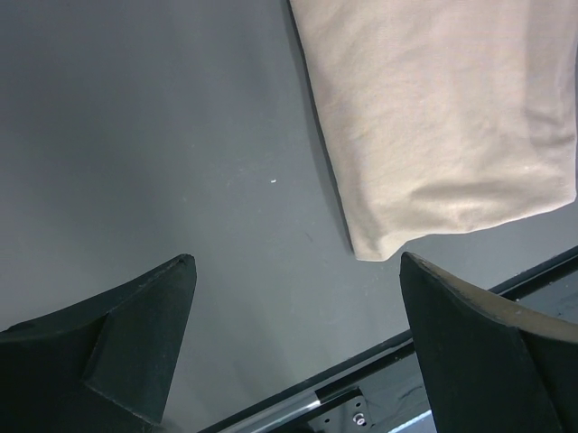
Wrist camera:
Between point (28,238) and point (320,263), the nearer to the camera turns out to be point (28,238).
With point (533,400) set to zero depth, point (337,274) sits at 27 cm.
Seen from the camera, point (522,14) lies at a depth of 25 cm.
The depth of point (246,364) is 34 cm.
